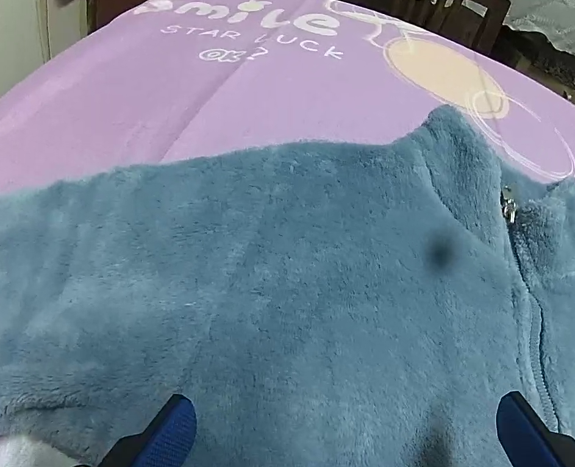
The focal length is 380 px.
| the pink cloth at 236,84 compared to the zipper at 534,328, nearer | the zipper |
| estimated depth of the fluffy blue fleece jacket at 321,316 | 5.5 inches |
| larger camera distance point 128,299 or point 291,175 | point 291,175 |
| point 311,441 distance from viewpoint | 4.3 inches |
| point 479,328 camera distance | 5.8 inches |
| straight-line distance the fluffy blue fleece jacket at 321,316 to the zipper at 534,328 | 4.4 inches |
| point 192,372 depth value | 4.7 inches |
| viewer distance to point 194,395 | 4.5 inches |
